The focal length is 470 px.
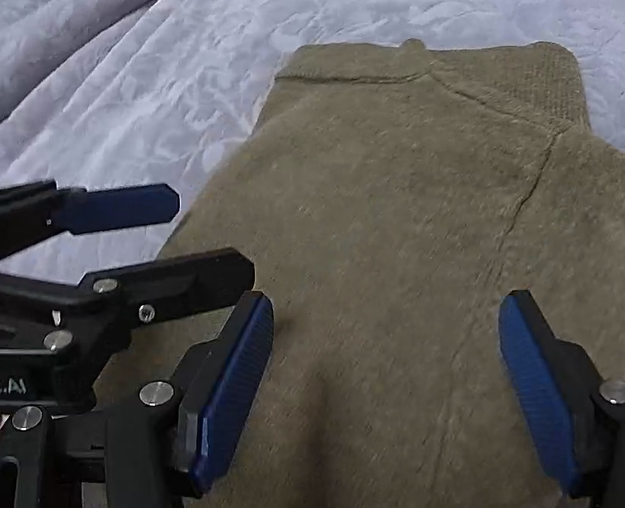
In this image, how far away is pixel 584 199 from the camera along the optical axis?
15.7 cm

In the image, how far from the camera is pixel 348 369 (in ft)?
0.534

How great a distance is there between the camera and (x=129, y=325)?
0.124 m

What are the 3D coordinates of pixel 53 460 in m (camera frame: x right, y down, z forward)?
(-0.048, 0.039, 0.071)

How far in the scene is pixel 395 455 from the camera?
144mm

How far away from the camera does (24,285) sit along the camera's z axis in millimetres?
113

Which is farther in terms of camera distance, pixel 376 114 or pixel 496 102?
pixel 376 114

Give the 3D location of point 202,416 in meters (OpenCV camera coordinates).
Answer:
(-0.020, 0.029, 0.080)

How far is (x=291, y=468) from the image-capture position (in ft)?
0.505

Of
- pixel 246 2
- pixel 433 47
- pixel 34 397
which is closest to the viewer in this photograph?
pixel 34 397

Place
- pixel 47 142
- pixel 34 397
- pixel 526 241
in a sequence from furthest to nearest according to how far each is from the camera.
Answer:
pixel 47 142
pixel 526 241
pixel 34 397

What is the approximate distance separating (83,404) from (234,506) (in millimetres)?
80

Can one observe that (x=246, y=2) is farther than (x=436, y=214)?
Yes

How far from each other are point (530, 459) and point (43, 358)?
0.448 ft

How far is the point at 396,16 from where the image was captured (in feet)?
0.922

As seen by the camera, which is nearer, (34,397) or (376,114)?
(34,397)

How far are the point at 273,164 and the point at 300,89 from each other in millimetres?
59

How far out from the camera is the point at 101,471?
0.074m

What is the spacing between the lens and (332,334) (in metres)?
0.171

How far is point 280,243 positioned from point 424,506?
0.119m

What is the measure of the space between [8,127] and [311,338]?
19.96 inches

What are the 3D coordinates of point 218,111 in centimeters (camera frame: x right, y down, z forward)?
(-6.9, -9.9, 32.0)

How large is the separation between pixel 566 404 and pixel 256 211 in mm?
164
